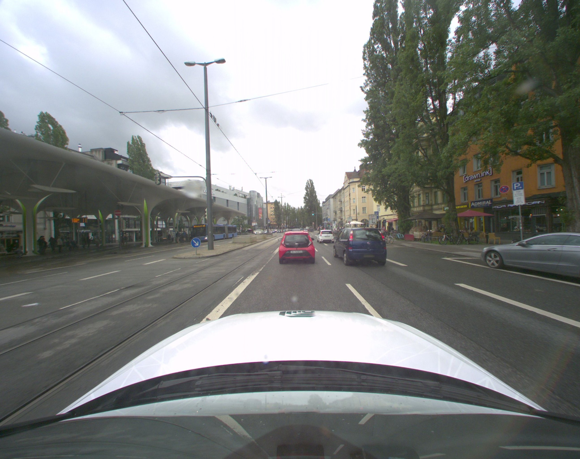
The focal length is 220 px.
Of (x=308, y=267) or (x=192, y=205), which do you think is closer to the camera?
(x=308, y=267)

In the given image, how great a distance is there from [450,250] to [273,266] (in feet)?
38.8

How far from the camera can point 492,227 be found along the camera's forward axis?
22857 millimetres

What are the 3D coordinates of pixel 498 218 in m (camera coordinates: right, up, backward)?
(19.28, 0.90, -20.46)

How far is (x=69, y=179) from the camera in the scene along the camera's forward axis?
67.0 ft

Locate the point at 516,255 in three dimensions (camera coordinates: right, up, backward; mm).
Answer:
(7455, -899, -7263)

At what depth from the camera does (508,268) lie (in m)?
7.94

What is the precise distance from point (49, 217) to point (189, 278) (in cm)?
4737

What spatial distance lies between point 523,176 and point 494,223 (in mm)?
6375

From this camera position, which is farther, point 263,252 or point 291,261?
point 263,252

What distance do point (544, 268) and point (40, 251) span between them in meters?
34.2

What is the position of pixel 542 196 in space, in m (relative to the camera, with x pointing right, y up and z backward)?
(18.91, 2.35, -16.49)

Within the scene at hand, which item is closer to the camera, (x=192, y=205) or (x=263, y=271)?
(x=263, y=271)

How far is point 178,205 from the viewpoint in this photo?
35633mm

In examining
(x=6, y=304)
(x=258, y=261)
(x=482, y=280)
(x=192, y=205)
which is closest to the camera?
(x=6, y=304)

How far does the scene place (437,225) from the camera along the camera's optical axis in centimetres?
3158

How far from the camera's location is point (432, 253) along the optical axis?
1276 centimetres

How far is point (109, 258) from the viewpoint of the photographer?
634 inches

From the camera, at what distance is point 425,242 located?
19.5m

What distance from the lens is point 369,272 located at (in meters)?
7.58

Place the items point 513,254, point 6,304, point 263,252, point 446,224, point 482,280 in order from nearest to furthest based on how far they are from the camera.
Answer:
point 6,304
point 482,280
point 513,254
point 263,252
point 446,224

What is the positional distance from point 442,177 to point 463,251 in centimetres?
720

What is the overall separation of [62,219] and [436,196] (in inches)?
2630
